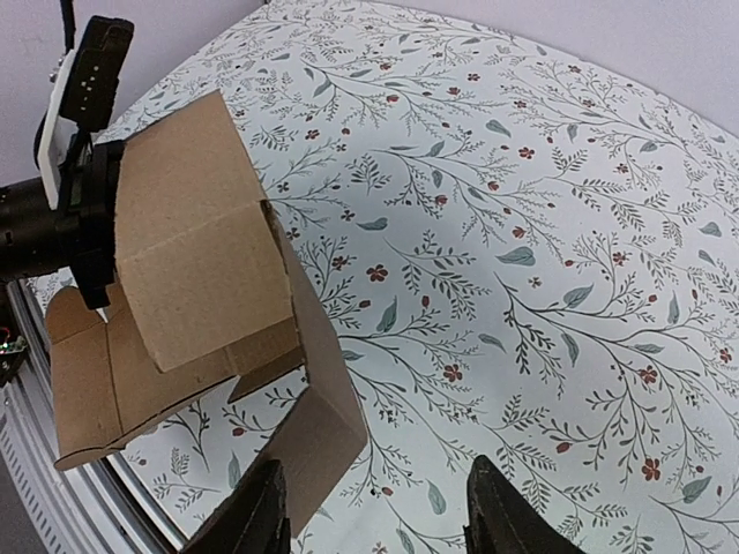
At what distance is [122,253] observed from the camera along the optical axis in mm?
117

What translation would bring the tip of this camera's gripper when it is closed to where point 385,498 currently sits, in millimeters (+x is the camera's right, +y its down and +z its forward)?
(9, 106, 156)

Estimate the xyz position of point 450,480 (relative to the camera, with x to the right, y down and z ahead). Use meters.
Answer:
(0.056, 0.145, 0.249)

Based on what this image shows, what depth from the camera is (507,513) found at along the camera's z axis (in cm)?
6.4

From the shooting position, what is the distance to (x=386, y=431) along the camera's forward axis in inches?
10.73

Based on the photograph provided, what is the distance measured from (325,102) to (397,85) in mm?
92

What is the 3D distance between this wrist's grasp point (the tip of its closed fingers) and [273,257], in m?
0.08

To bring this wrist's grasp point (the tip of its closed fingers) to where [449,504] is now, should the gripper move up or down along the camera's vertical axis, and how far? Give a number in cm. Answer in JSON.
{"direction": "down", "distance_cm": 10.9}

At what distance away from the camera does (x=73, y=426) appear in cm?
20.2

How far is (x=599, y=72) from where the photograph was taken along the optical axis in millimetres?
420

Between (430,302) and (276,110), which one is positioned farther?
(276,110)

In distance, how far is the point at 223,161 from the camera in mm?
144

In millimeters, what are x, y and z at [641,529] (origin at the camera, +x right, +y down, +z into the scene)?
(201, 189, 201)

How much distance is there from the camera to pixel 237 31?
61.1 cm

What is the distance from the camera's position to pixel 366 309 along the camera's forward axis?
320 mm

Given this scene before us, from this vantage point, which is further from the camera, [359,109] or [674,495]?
[359,109]

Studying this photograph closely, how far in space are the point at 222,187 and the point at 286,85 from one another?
0.42 metres

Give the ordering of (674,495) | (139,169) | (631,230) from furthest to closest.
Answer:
1. (631,230)
2. (674,495)
3. (139,169)

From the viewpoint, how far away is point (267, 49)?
55.0 centimetres

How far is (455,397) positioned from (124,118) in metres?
0.66

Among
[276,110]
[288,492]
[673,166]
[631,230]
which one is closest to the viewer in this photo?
[288,492]

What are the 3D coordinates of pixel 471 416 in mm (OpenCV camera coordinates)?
(73, 103, 267)

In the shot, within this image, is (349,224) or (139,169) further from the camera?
(349,224)

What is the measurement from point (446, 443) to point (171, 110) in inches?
22.84

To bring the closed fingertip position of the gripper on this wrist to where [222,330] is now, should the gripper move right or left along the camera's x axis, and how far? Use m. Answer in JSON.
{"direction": "left", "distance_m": 0.051}

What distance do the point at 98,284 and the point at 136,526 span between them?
24.0cm

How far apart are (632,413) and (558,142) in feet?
0.92
